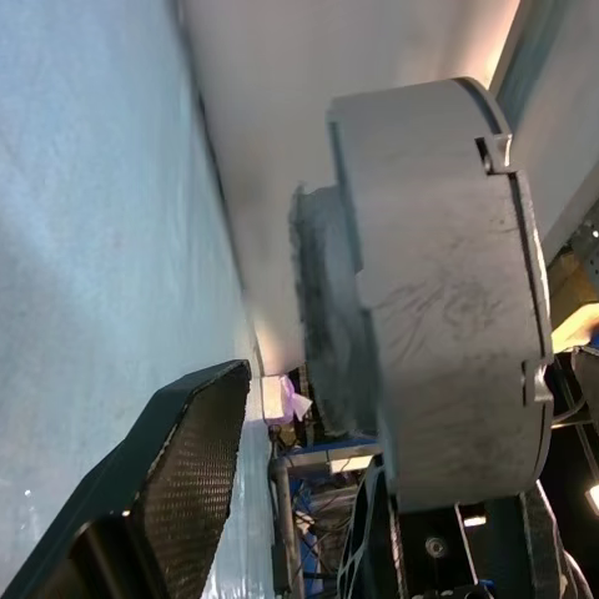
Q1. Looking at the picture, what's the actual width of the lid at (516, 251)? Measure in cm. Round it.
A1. approximately 3 cm

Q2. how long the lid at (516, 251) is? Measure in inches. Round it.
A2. approximately 3 in

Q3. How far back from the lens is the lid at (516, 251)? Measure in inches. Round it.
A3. approximately 3 in

